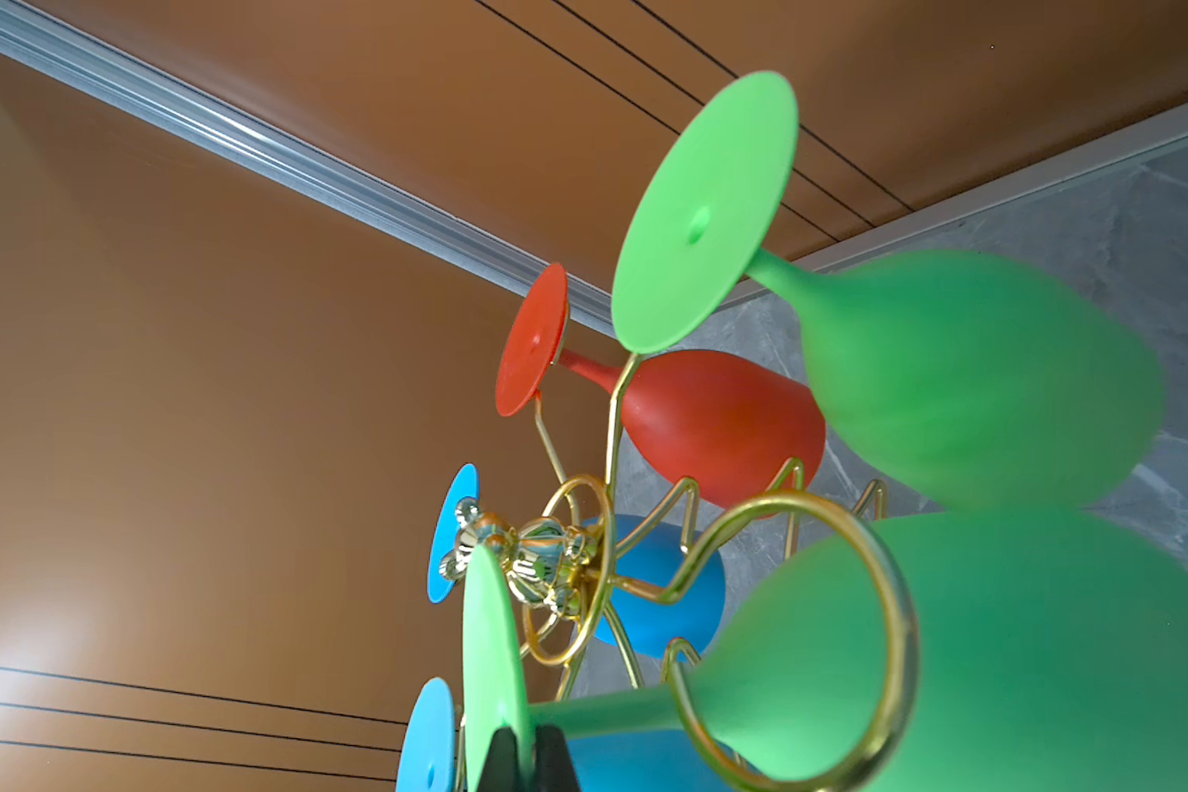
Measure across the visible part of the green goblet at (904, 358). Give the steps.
Actual size ≈ 17.8 cm
Opposite edges: (654, 176), (1097, 498)
Apparent size = sqrt((1097 - 654)^2 + (498 - 176)^2) = 548 px
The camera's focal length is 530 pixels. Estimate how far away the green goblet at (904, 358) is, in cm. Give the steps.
Depth = focal length * actual size / apparent size = 530 * 17.8 / 548 = 17.2 cm
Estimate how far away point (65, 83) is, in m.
0.588
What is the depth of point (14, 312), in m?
0.576
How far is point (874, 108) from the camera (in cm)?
38.5
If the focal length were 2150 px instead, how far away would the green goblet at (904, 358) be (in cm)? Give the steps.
Depth = focal length * actual size / apparent size = 2150 * 17.8 / 548 = 69.8 cm
